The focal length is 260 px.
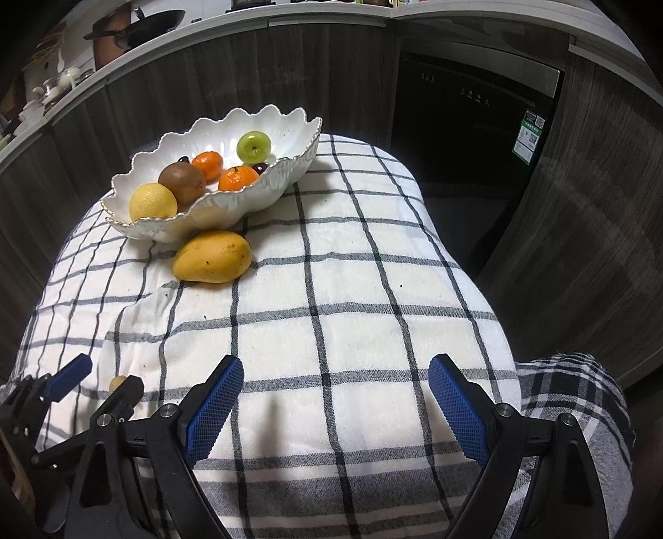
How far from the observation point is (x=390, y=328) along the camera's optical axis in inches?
7.05

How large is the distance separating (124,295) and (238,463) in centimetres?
20.2

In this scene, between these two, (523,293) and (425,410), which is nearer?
(425,410)

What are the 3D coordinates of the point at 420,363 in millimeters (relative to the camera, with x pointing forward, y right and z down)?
(162, 58, 53)

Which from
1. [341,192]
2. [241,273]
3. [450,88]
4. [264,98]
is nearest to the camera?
[241,273]

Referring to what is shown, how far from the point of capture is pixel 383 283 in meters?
0.203

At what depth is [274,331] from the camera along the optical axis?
0.178 meters

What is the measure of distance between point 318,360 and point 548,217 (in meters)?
0.377

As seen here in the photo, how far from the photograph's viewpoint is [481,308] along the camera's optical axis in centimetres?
18.8

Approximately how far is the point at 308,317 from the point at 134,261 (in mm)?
217

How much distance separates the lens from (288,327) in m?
0.181

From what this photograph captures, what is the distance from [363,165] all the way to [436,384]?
0.999 feet

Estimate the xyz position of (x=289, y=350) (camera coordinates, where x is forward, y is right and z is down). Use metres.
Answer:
(0.170, -0.031, 0.044)

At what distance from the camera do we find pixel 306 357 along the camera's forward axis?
167mm

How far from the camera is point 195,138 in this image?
0.318 m

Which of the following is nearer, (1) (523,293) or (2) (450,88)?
(1) (523,293)

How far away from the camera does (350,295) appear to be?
197mm
